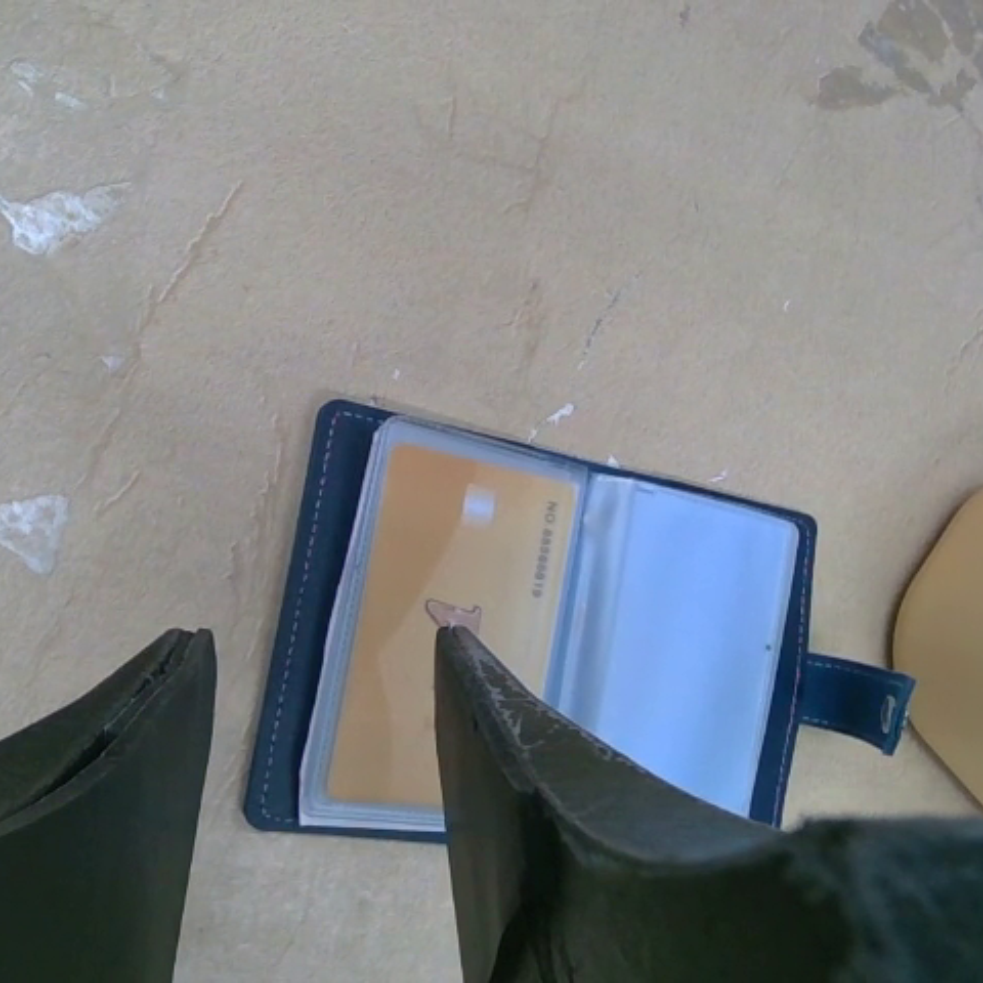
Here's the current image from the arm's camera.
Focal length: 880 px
Q1. Does a move to the right take the gripper away from the gold credit card at (478, 517)? (yes/no)
A1. no

Q2. The spot occupied by the card holder at (682, 736) is where the gold credit card at (478, 517) needs to end up; what move in the camera's left/right, up/down and forward/back directions gets it there? Measure in centimetres.
A2. right by 5.8 / down by 5.9 / forward by 1.8

